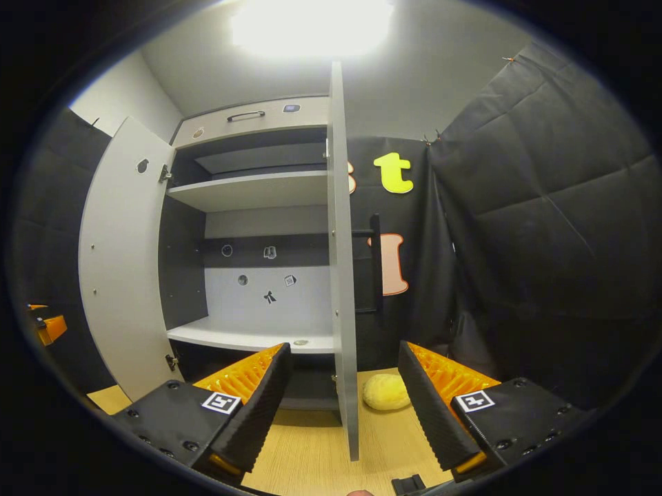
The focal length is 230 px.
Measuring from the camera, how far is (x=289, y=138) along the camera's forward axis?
578 mm

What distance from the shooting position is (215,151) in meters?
0.560

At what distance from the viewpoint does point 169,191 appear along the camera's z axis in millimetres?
479

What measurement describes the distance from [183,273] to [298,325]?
0.441 m

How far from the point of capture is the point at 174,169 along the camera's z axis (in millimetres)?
493

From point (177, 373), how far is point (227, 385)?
1.939 ft

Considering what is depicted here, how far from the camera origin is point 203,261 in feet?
2.446

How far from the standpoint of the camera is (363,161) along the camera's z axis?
1.194m

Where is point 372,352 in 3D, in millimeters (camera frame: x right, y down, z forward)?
(199, 594, 984)

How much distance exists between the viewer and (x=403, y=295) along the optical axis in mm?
1059

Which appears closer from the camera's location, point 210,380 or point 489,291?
point 210,380

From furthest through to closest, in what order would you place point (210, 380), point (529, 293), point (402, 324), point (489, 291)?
point (402, 324), point (489, 291), point (529, 293), point (210, 380)

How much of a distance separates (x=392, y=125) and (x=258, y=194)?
1.230 metres

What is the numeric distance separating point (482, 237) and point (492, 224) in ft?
0.300

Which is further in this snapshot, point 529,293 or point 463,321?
point 463,321

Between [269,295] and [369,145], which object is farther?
[369,145]

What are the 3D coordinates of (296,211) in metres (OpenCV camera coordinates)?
(-0.124, -0.151, 0.784)

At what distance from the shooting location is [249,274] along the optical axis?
748mm

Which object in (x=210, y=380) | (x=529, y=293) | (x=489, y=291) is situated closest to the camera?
(x=210, y=380)

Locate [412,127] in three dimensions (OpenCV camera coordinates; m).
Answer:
(0.563, -0.993, 1.293)

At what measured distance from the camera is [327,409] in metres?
0.413

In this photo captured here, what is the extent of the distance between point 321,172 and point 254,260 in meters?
0.431

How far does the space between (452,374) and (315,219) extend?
2.408 ft
